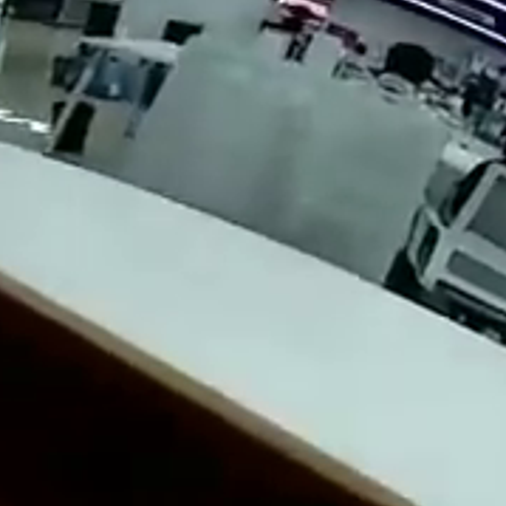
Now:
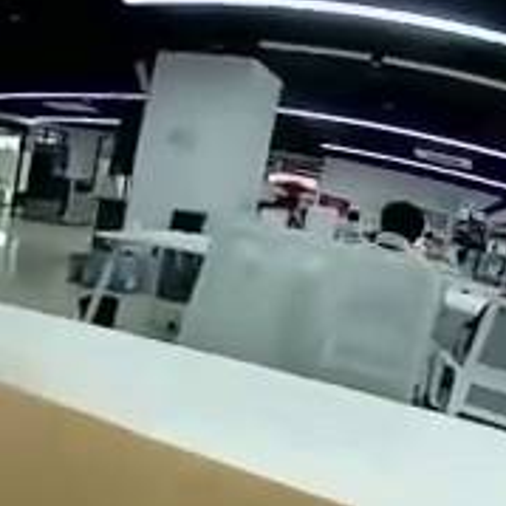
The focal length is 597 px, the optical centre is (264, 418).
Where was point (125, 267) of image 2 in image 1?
[109, 73]
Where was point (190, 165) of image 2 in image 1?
out of view
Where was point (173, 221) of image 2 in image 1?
[166, 32]
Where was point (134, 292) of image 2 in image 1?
[116, 99]
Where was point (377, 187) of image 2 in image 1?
[389, 25]
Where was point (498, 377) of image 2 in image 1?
[485, 249]
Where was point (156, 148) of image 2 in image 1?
out of view
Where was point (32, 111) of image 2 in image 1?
out of view
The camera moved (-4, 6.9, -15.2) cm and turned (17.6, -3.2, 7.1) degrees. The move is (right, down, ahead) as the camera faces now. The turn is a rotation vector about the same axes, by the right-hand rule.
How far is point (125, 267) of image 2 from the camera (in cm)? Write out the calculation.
Match in image 1: (109, 73)
Lens distortion: too large to triangulate
Estimated depth ≈ 358.6 cm
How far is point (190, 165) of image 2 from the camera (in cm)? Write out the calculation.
Match in image 1: out of view, so can't triangulate
Estimated depth ≈ 513.2 cm
